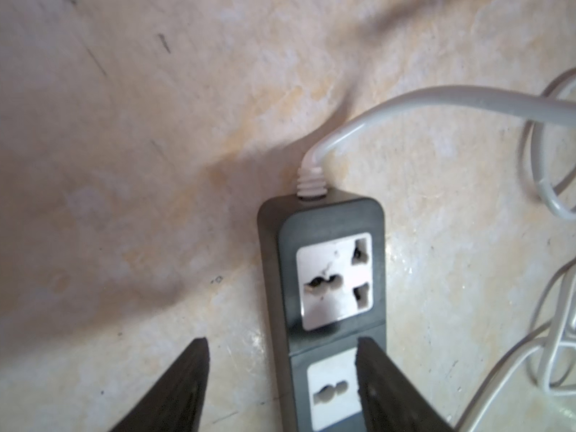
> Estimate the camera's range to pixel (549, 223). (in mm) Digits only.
203
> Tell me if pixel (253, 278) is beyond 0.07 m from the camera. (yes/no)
yes
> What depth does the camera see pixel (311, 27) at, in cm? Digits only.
11.2
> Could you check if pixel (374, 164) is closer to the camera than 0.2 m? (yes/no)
yes
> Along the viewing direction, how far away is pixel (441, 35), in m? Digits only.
0.137
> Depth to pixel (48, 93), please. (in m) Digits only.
0.084
